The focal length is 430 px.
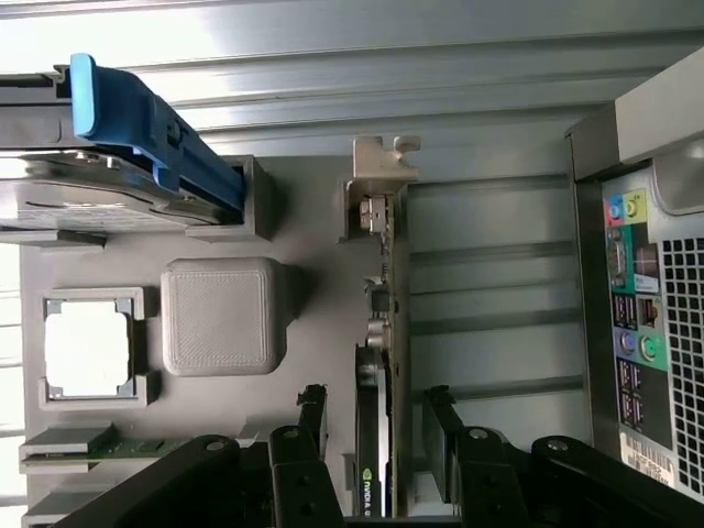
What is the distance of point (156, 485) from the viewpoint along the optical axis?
82 millimetres

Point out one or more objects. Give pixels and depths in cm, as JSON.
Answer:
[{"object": "table", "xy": [330, 65], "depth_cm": 24.9}, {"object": "blue rail", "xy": [143, 122], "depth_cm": 9.7}, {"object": "gpu", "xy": [380, 329], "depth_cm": 17.2}, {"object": "computer case", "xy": [650, 122], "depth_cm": 17.5}, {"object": "tray", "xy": [319, 275], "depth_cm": 24.5}]

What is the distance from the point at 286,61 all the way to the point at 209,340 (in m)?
0.200

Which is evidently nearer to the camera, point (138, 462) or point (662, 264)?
point (662, 264)

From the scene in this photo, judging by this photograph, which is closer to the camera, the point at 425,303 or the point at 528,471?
the point at 528,471

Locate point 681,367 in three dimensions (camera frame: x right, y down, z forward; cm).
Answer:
(14.6, 4.3, 18.9)

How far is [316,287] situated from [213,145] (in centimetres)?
10.1

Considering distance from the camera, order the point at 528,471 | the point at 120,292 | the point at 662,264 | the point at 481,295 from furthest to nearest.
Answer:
the point at 481,295, the point at 120,292, the point at 662,264, the point at 528,471

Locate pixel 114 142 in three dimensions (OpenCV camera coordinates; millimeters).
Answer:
(-50, -27, 91)

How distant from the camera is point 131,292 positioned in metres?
0.230

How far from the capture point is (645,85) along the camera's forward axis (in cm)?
17.6

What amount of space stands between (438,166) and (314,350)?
127mm

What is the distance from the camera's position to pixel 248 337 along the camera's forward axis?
10.4 centimetres

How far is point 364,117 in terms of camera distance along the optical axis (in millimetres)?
249

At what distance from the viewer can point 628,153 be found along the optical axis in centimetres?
19.1

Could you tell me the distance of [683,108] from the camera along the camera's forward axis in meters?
0.158

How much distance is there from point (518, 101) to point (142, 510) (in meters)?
0.260

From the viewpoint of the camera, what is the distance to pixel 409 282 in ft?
0.819
